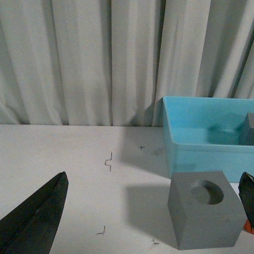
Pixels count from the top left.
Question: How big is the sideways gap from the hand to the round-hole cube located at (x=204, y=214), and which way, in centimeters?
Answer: Right by 9.5 centimeters

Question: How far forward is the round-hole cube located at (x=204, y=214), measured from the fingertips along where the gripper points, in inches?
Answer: ~4.6 inches

